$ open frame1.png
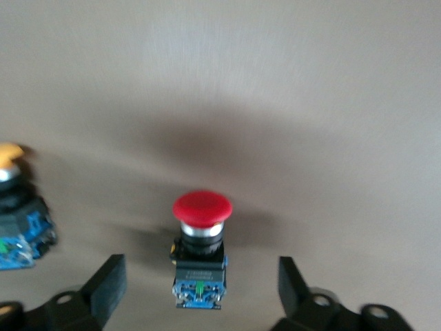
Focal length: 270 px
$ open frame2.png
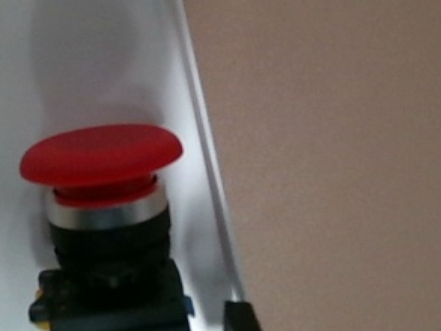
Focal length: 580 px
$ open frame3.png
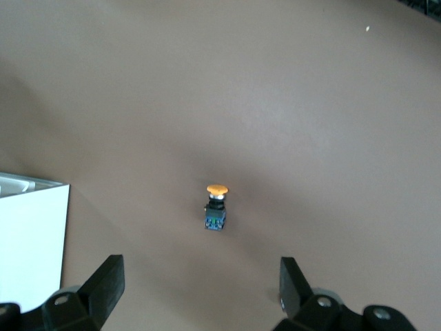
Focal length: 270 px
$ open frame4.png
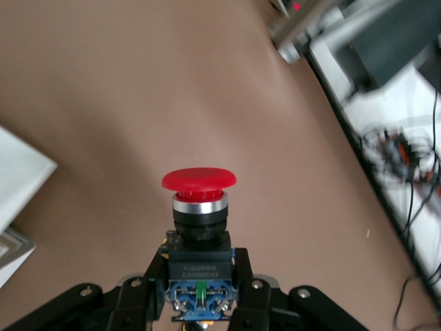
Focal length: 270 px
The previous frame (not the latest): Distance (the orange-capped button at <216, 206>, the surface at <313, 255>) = 20.4 centimetres.
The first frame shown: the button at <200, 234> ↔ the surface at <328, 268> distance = 11.2 centimetres.
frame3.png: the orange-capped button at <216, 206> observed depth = 49.1 centimetres.
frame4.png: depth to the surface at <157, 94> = 47.9 centimetres.
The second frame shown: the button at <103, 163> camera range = 13.0 centimetres.
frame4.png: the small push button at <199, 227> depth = 13.1 centimetres.
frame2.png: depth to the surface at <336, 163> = 20.2 centimetres.
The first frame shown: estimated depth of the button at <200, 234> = 17.1 centimetres.
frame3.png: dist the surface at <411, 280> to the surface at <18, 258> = 69.1 centimetres.
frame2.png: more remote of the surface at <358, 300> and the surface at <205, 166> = The surface at <358, 300>.
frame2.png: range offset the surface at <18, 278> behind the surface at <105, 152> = 3.4 centimetres.
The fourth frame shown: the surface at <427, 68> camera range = 57.9 centimetres.
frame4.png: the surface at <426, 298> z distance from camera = 60.3 centimetres.
